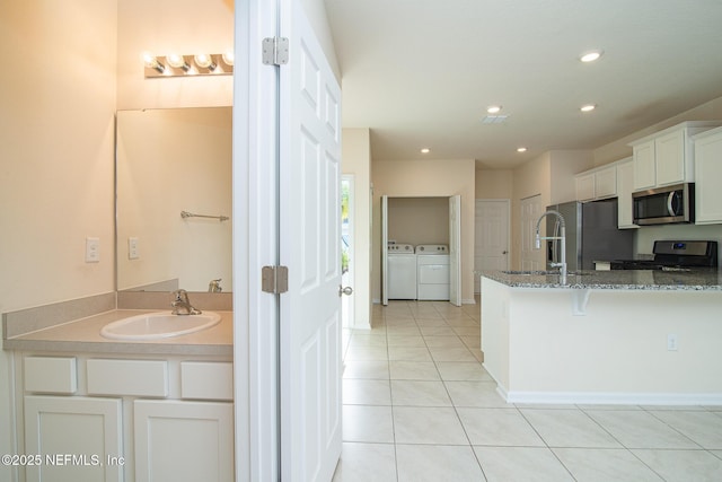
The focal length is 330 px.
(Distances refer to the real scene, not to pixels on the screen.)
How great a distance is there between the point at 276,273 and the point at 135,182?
47.9 inches

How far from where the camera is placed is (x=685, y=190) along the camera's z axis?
313 cm

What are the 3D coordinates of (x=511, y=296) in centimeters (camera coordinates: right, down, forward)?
(110, 40, 242)

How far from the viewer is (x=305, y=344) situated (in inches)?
47.1

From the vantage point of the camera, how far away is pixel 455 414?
2.23 meters

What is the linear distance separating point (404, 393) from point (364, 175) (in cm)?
264

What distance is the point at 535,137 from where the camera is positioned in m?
4.62

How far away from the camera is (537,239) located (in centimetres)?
211

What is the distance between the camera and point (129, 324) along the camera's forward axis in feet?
4.84

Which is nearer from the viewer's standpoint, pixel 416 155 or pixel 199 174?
pixel 199 174

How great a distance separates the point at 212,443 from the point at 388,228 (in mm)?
5776

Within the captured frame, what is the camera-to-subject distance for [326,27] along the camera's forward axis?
6.75ft

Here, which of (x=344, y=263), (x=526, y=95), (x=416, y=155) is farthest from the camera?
(x=416, y=155)

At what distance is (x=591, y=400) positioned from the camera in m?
2.39

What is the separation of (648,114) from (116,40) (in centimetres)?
498

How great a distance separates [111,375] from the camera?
1211mm

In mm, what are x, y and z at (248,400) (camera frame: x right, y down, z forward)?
(-360, 510, 1059)

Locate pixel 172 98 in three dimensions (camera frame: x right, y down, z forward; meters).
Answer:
(-1.02, -0.77, 1.78)

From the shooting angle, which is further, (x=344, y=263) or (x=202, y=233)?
(x=344, y=263)

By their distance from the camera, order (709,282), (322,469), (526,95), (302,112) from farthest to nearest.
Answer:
1. (526,95)
2. (709,282)
3. (322,469)
4. (302,112)

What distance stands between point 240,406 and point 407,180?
5.35m

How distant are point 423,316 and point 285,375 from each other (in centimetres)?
419

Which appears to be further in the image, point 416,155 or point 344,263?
point 416,155
